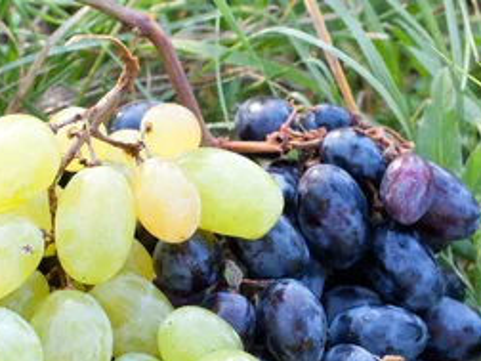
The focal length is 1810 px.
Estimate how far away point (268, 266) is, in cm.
40.3
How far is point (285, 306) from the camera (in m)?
0.391
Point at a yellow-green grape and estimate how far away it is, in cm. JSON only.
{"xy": [0, 165], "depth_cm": 37.1}
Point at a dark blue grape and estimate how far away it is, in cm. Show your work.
Pixel: (333, 216)
Edge pixels: (319, 165), (346, 266)
Size in pixels = √((346 − 319)² + (266 − 165)²) = 105 px
Actual size ≈ 2.3 cm
Distance from the camera = focal length × actual size ÷ size in pixels = 1810 × 2.3 ÷ 105 = 39.6 cm
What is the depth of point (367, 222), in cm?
41.1
